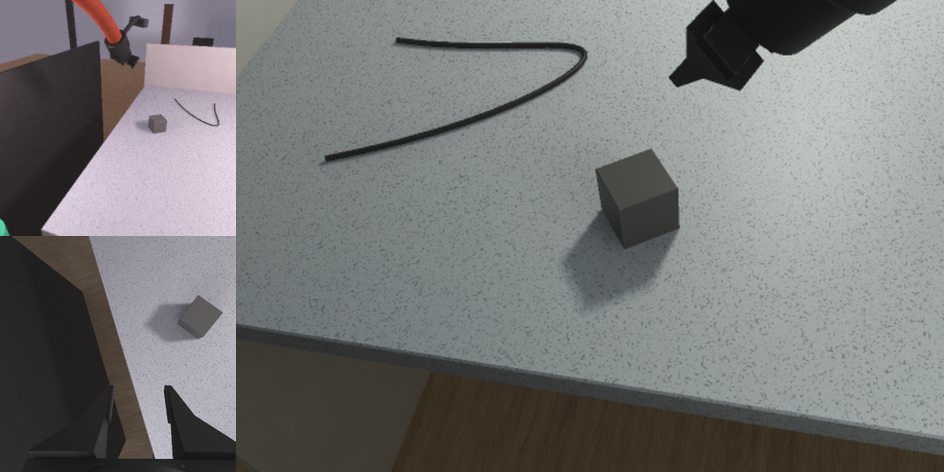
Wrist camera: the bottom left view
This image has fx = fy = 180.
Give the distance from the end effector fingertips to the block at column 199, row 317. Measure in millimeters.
251
